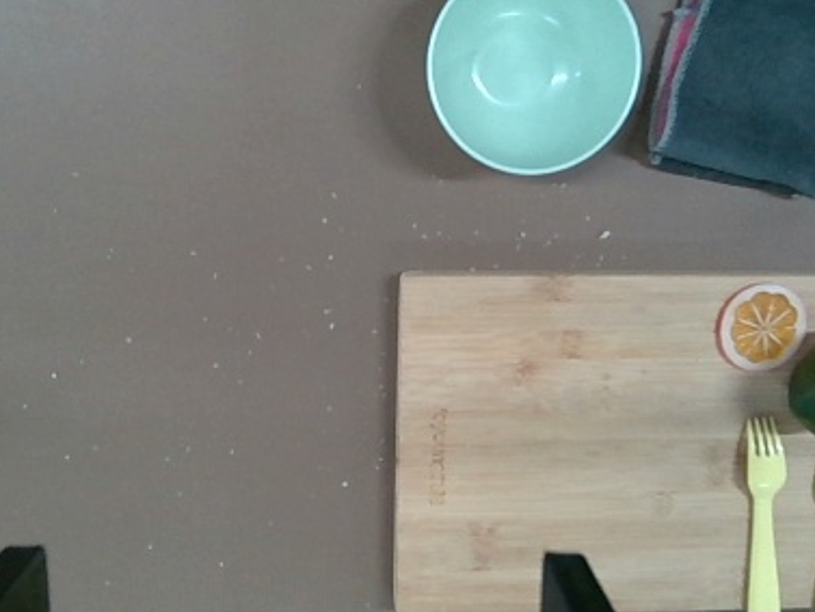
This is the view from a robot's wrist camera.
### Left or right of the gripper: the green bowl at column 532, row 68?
Right

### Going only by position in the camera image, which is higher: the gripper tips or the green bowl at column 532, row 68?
The green bowl at column 532, row 68

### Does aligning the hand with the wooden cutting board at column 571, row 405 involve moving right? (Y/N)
Y

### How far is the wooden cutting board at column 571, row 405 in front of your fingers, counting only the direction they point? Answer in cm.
About 36.8 centimeters

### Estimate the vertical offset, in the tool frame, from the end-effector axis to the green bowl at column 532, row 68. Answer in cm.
13.9 centimeters up

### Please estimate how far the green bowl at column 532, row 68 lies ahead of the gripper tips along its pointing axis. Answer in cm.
About 35.2 centimeters

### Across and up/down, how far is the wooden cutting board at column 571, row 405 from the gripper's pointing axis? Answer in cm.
15.2 centimeters to the right, then 7.3 centimeters down

